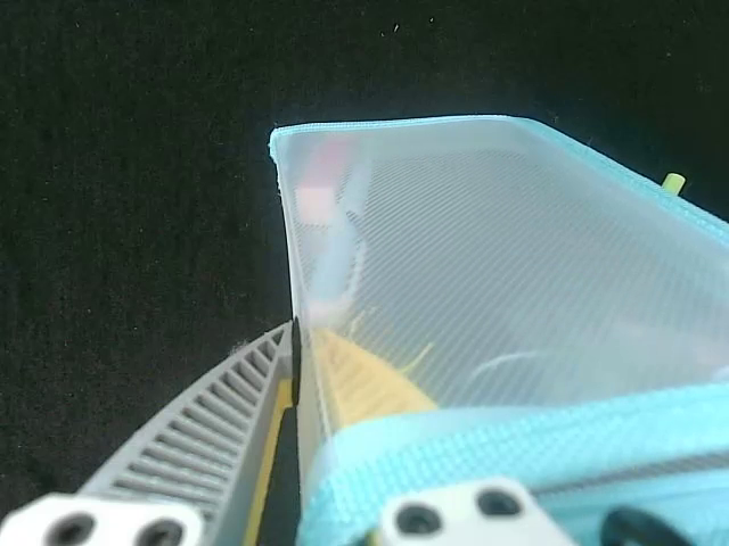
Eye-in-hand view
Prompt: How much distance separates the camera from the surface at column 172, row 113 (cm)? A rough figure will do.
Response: 23 centimetres.

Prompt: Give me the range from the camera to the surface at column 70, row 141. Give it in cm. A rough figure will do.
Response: 23 centimetres.

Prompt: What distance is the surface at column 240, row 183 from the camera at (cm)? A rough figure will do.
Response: 23 centimetres.

